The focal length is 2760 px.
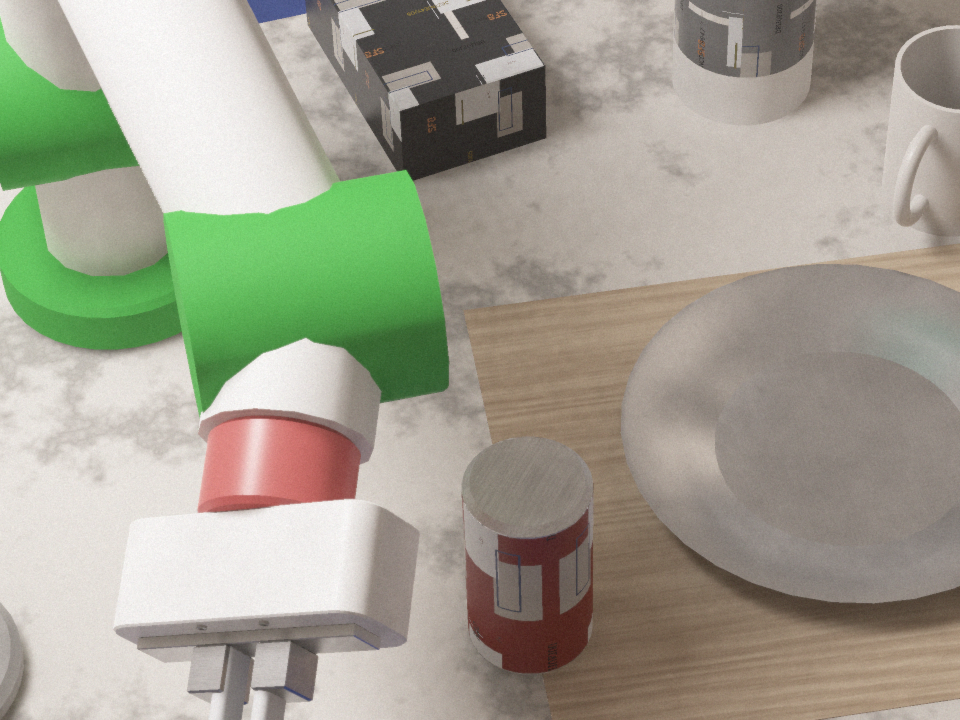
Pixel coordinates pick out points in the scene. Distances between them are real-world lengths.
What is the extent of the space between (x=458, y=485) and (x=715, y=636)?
174mm

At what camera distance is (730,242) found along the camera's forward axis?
1.661 metres

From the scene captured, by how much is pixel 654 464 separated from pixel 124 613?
0.374 metres

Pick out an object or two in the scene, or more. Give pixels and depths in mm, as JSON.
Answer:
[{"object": "mug", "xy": [925, 134], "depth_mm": 1593}]

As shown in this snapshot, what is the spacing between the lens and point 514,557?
1372 mm

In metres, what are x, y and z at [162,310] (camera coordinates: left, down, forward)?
(0.184, -0.029, 1.597)

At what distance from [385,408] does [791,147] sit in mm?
325

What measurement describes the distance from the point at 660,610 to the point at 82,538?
0.320m

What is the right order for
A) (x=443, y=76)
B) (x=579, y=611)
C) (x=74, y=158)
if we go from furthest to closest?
1. (x=443, y=76)
2. (x=74, y=158)
3. (x=579, y=611)

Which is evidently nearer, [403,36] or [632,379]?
[632,379]

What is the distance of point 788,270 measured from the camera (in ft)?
5.288

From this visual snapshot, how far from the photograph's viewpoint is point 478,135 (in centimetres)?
170.0

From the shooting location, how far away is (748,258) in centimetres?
165.2

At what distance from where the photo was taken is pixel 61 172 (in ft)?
5.015

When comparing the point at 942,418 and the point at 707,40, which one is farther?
the point at 707,40

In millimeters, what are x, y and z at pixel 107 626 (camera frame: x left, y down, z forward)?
(199, 143, 1478)

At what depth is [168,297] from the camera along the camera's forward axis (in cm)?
159.6

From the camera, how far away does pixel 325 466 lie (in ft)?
4.094
